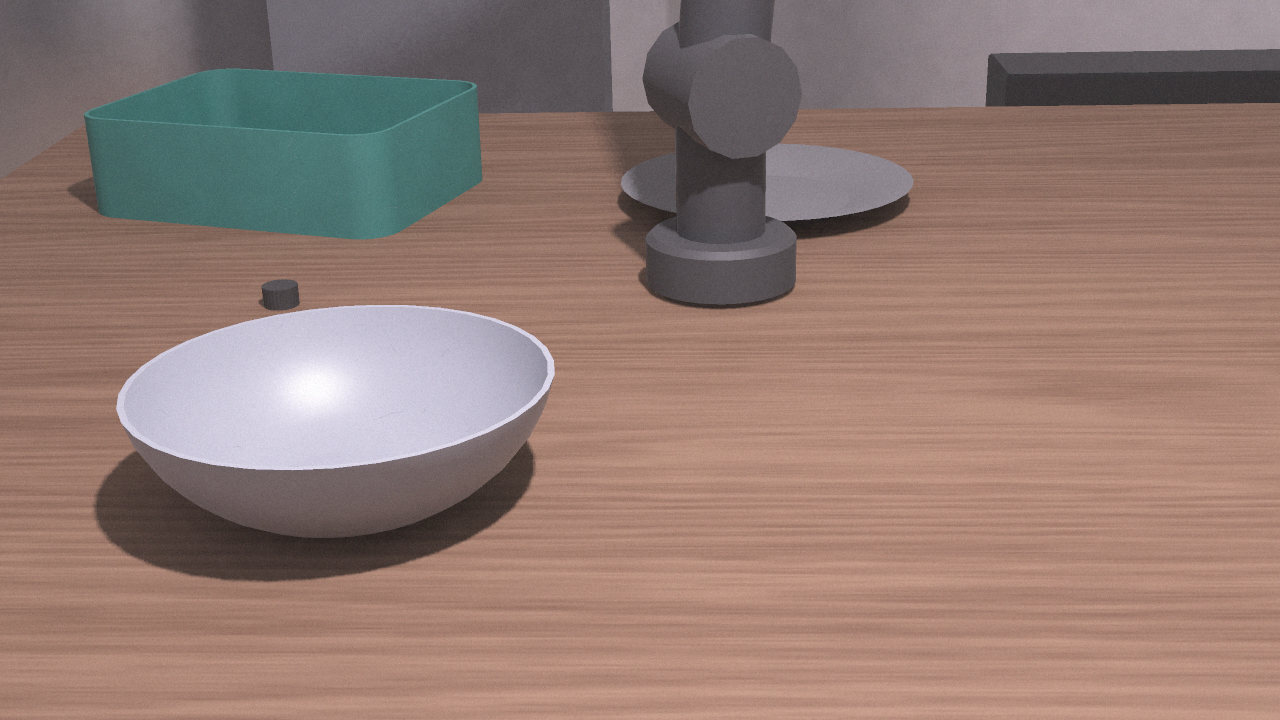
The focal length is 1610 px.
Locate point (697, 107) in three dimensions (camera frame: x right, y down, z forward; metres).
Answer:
(0.032, -0.142, 0.907)

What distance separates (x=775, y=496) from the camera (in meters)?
0.723

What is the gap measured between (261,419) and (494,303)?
0.229 m

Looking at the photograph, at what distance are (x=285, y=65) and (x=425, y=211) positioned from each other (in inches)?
52.64

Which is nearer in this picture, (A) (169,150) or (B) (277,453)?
(B) (277,453)

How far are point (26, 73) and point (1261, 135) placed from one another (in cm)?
324.6

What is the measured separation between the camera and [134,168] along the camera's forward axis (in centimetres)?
114.1

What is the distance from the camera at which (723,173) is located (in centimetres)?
94.0

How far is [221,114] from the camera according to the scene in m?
1.303

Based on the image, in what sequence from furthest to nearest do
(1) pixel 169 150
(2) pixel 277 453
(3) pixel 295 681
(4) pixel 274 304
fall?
(1) pixel 169 150, (4) pixel 274 304, (2) pixel 277 453, (3) pixel 295 681

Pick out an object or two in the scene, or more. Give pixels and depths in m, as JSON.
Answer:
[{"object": "bowl", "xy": [338, 415], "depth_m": 0.787}, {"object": "cap", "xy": [280, 294], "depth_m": 0.965}]

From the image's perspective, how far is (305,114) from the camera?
1.285m

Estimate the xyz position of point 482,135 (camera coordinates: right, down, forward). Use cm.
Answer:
(-13.4, -19.1, 137.0)

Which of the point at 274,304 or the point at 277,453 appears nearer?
the point at 277,453

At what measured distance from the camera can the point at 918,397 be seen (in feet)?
2.703

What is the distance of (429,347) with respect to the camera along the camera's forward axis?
0.796 meters

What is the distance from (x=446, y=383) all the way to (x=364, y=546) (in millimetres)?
123

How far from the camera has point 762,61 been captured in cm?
91.1
